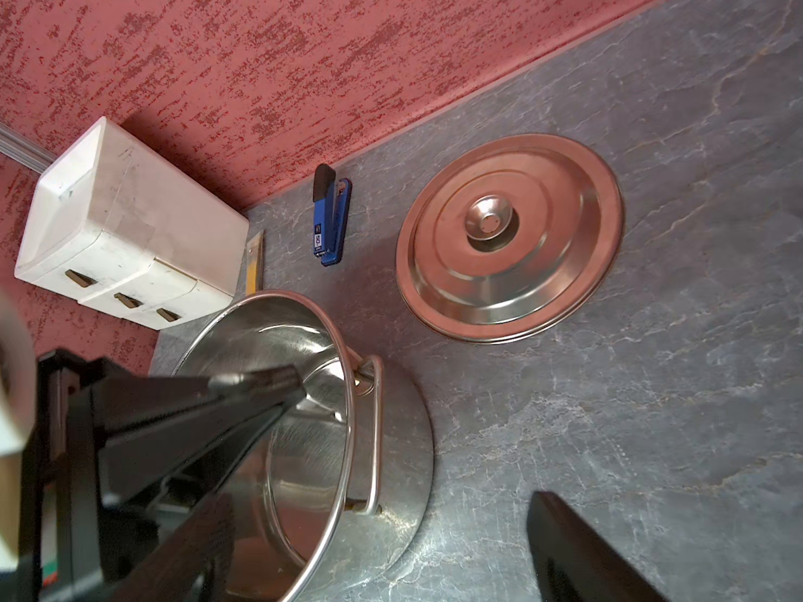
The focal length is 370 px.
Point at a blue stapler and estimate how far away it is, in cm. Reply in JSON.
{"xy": [333, 190], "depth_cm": 59.3}
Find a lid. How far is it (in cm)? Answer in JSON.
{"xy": [510, 234], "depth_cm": 41.0}
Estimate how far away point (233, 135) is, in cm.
66.9
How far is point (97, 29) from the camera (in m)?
0.51
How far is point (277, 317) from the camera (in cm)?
40.0
